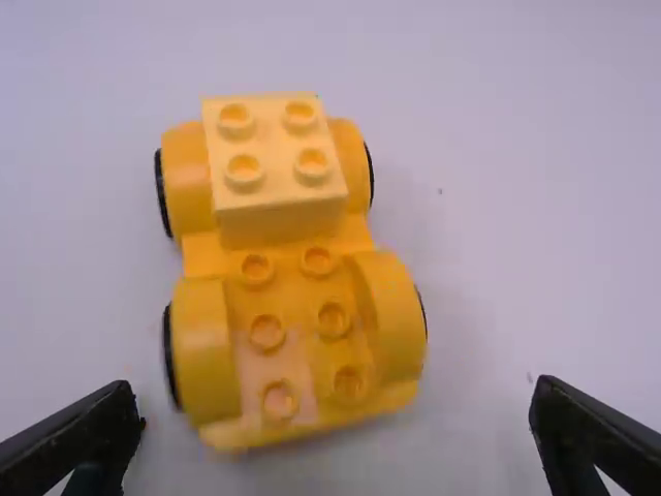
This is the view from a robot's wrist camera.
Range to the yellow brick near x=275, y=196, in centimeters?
9.5 centimetres

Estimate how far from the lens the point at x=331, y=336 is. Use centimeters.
9.5 centimetres

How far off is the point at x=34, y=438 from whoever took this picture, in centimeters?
6.7 centimetres

